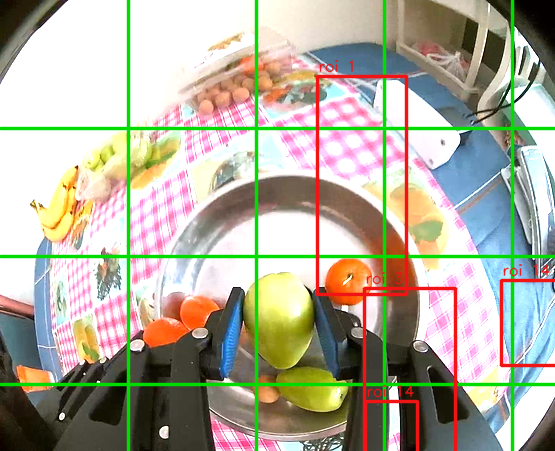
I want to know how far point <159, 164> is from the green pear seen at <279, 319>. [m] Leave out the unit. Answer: 0.291
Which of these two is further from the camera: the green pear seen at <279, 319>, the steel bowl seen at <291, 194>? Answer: steel bowl
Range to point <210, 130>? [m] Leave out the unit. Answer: 0.262
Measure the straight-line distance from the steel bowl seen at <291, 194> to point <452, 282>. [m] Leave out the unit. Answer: 0.173
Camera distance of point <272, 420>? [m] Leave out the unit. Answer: 0.128
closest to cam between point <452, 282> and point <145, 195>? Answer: point <452, 282>
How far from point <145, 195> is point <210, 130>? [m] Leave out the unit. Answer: 0.130
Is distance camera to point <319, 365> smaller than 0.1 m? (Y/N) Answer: N
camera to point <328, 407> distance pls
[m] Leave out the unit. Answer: 0.114
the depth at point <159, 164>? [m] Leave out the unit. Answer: 0.270
